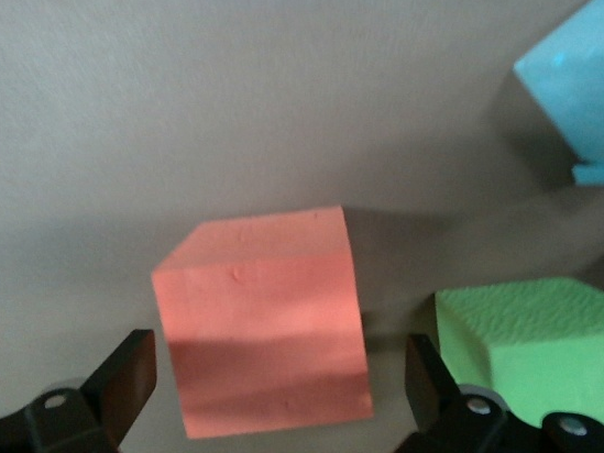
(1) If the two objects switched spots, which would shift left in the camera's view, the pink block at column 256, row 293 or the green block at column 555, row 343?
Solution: the green block
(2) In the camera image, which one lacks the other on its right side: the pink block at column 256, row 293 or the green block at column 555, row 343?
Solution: the green block
